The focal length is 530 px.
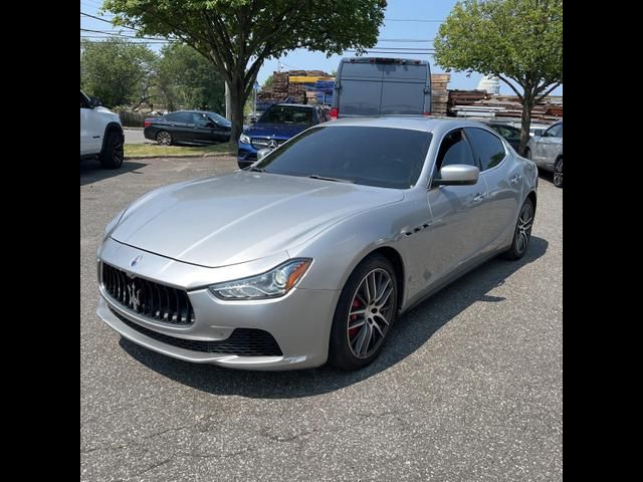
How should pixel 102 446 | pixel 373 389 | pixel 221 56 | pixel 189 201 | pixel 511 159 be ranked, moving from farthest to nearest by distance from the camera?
pixel 221 56
pixel 511 159
pixel 189 201
pixel 373 389
pixel 102 446

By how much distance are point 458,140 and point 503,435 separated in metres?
2.56

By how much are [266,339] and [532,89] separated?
18981 mm

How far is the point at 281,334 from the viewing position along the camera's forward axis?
2.65m

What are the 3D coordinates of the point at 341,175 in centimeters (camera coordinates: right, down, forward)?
(15, -49, 391)

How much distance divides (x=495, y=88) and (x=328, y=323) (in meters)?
38.4

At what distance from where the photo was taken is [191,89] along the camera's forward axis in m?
68.6

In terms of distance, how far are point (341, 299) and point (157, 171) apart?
988 cm

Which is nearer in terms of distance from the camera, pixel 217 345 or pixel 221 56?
pixel 217 345

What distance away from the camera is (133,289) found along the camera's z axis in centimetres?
282

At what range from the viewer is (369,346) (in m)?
3.15

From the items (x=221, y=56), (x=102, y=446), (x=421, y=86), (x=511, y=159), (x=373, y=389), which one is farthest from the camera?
(x=221, y=56)

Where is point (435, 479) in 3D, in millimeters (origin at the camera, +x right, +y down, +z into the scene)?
(482, 1008, 2225)

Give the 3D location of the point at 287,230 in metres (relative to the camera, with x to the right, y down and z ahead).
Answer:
(-0.18, -0.06, 2.86)

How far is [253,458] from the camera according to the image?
2.31m

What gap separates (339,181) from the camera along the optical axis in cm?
382

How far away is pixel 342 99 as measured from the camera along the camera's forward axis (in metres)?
12.5

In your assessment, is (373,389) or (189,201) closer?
(373,389)

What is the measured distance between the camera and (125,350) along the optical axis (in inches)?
128

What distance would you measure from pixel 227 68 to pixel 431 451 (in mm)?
17966

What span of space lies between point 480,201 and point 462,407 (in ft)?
6.63

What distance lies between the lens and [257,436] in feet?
8.08
